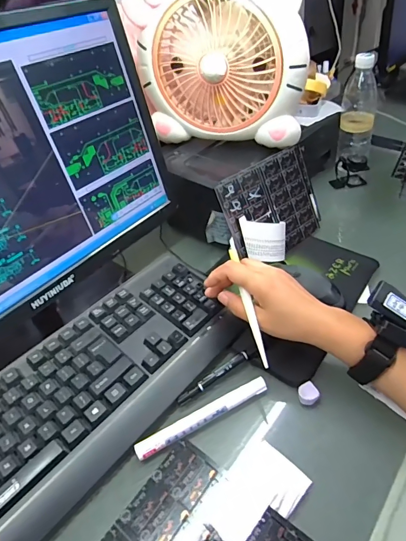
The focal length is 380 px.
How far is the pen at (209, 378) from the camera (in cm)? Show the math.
Edges: (176, 402), (248, 353)
True size parallel to the image plane ≈ 9.8 cm
Apparent size = √((248 − 176)² + (402 − 353)²) = 87 px
Distance from the camera = focal length × true size / apparent size = 380 × 9.8 / 87 = 42.8 cm
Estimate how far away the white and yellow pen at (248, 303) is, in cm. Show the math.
Edges: (229, 240), (267, 369)
True size parallel to the image plane ≈ 14.7 cm
Apparent size = √((267 − 229)² + (369 − 240)²) = 134 px
Distance from the camera = focal length × true size / apparent size = 380 × 14.7 / 134 = 41.7 cm
